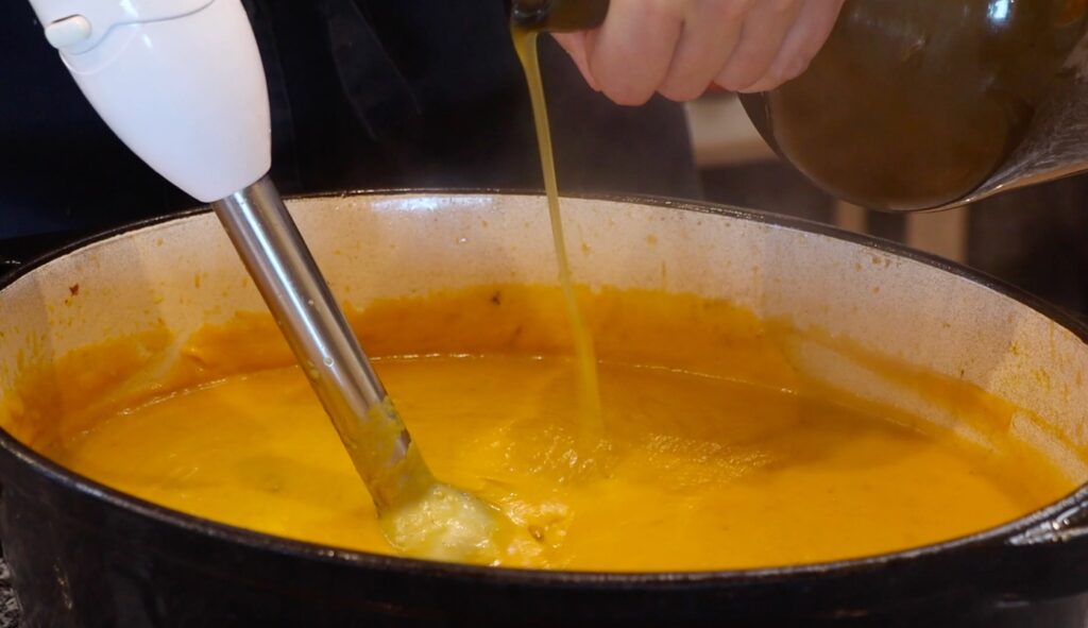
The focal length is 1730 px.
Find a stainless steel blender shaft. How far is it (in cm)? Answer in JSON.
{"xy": [320, 340], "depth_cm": 66.0}
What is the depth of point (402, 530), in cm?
70.7
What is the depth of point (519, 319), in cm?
89.7
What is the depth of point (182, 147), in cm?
61.6
